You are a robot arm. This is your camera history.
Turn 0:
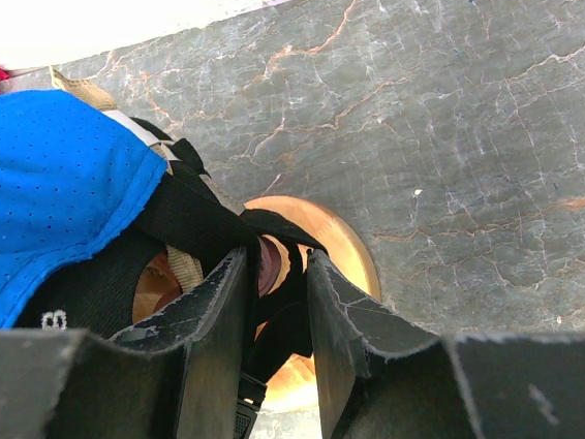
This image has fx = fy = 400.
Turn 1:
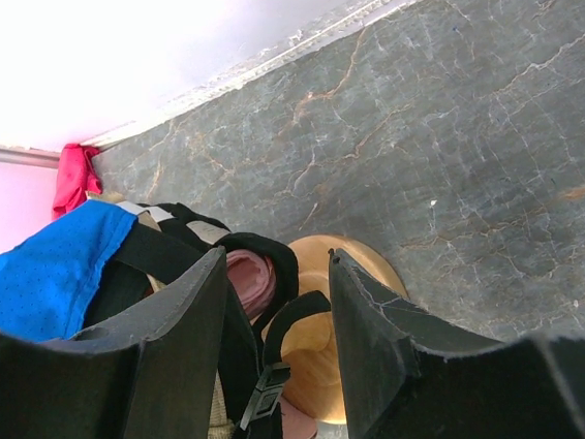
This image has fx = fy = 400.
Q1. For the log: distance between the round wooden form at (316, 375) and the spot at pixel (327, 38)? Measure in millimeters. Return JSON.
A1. {"answer_mm": 295}

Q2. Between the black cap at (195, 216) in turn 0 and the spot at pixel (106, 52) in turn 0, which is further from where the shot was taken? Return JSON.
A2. {"answer": "spot at pixel (106, 52) in turn 0"}

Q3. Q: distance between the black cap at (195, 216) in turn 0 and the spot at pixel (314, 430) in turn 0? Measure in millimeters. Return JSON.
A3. {"answer_mm": 229}

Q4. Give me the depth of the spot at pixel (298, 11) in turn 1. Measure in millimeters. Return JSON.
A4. {"answer_mm": 335}

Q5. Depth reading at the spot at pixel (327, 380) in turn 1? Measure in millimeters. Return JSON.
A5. {"answer_mm": 325}

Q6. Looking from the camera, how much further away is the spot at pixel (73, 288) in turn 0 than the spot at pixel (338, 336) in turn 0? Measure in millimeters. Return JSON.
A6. {"answer_mm": 25}

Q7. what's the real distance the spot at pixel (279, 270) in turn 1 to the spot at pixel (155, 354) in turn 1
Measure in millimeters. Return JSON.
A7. {"answer_mm": 113}

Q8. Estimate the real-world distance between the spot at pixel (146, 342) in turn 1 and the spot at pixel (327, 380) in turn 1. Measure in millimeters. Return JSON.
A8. {"answer_mm": 285}

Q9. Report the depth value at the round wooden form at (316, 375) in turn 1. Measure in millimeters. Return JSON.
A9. {"answer_mm": 330}

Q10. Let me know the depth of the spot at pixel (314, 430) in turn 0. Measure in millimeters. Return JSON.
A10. {"answer_mm": 291}

